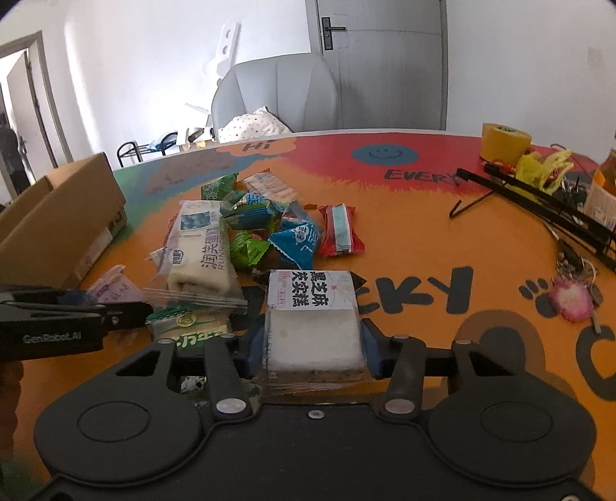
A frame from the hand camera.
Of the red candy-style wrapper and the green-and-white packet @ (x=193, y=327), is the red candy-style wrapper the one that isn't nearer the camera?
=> Yes.
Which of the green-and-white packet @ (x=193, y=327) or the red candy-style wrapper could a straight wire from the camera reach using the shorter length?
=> The green-and-white packet.
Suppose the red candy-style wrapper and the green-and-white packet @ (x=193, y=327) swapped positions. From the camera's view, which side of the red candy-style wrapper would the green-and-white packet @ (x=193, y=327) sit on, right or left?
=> Right.
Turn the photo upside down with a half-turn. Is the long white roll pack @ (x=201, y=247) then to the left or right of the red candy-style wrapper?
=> Right.
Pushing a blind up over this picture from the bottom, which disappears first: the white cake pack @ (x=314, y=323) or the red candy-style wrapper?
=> The white cake pack.
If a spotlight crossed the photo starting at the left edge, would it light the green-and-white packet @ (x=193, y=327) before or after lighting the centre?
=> Before.
